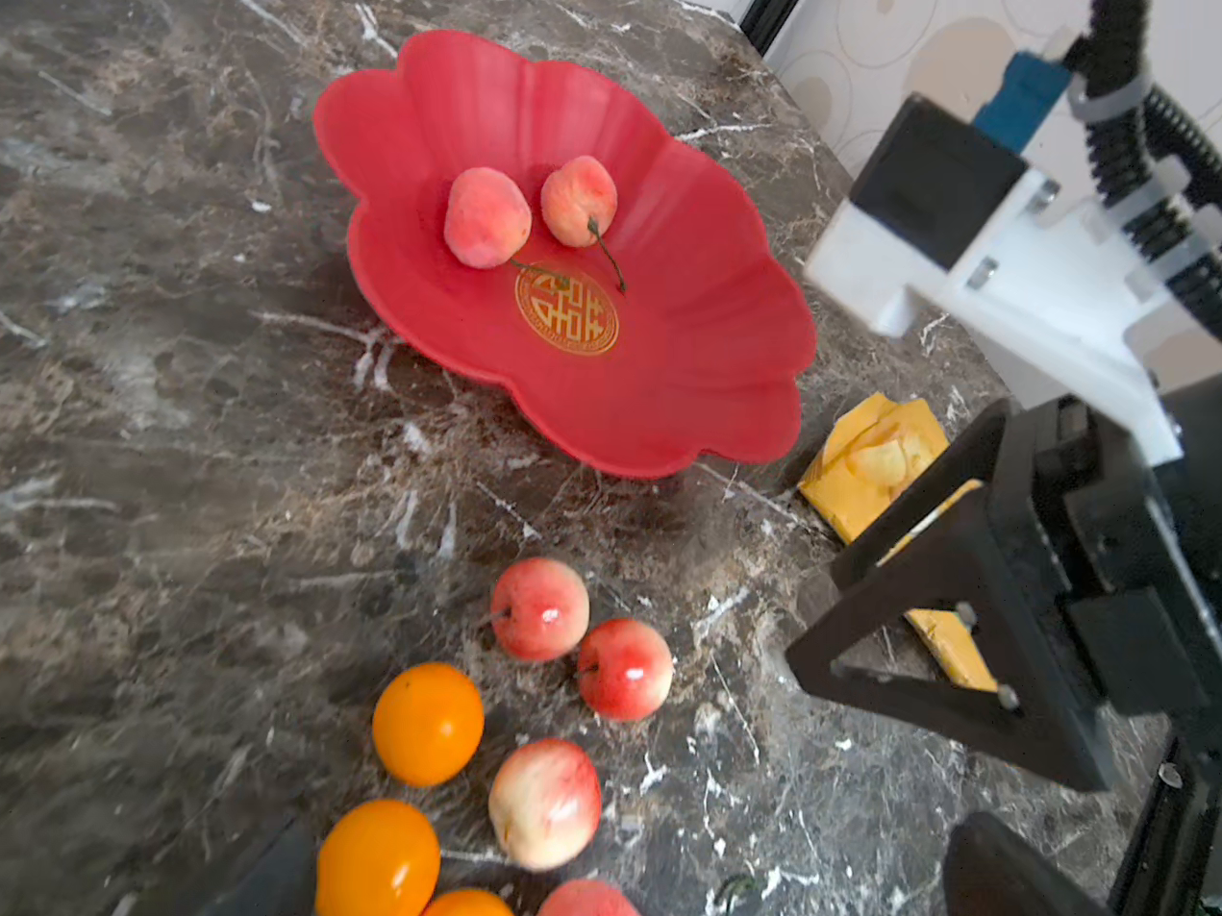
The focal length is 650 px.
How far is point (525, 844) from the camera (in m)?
0.193
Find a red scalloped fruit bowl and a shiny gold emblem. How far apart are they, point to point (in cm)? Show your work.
Red scalloped fruit bowl: at (651, 376), depth ≈ 35.1 cm
Shiny gold emblem: at (568, 308), depth ≈ 34.5 cm
Gap in the image plane ≈ 5.5 cm
Depth gap = 35.1 - 34.5 = 0.6 cm
Total distance = √(gap in the image plane² + depth gap²) = √(5.5² + 0.6²) = 5.5 cm
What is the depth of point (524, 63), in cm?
34.6
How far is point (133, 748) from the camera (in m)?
0.180
